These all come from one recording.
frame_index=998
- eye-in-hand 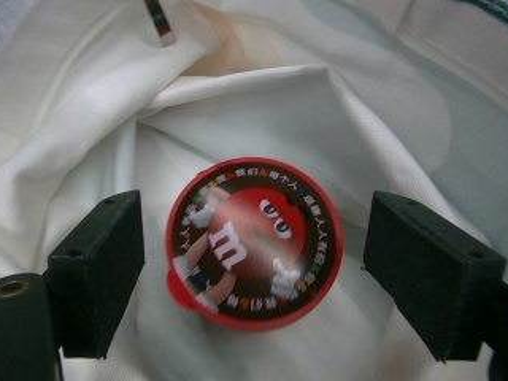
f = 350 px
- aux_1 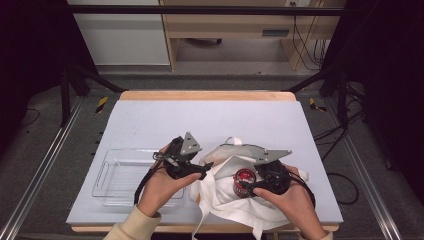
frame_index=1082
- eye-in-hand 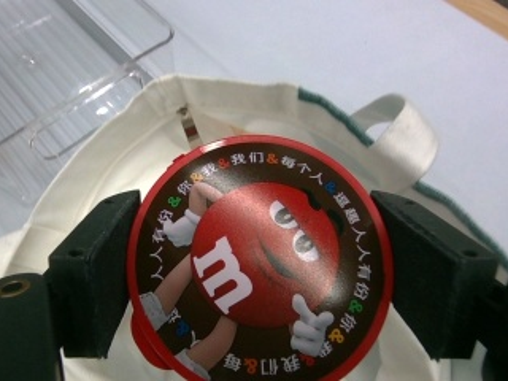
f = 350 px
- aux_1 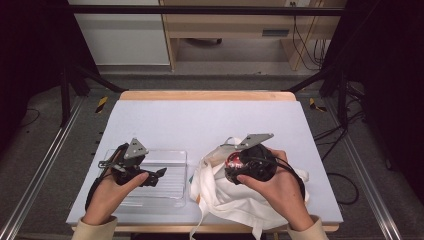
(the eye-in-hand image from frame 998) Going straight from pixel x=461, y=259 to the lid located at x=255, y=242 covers 2.7 in.
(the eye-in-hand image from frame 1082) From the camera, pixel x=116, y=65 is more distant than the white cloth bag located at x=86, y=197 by 4.3 in.
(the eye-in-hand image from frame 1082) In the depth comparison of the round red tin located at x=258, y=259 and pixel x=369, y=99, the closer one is the round red tin located at x=258, y=259.
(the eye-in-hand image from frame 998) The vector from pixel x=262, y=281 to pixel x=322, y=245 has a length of 1.0 in.
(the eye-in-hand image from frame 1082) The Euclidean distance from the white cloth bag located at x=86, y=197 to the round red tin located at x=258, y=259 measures 6.1 in.
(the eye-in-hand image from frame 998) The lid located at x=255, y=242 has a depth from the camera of 4.7 in.
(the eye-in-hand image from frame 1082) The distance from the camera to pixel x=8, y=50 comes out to 11.6 in.
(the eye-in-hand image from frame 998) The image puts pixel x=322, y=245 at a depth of 4.8 in.
